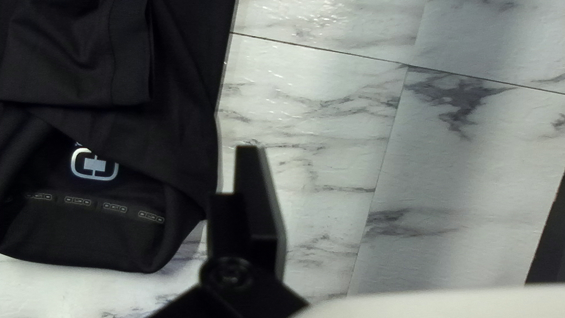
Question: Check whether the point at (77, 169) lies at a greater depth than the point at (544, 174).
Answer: No.

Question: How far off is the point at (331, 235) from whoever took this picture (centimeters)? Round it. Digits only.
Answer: 52

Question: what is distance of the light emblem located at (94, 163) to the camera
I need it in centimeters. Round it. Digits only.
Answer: 45

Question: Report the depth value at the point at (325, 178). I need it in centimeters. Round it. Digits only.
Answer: 50

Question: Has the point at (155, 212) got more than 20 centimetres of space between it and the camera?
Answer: Yes.

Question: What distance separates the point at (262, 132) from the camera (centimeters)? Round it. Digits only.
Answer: 48

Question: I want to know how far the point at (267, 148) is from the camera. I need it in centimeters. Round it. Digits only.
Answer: 48

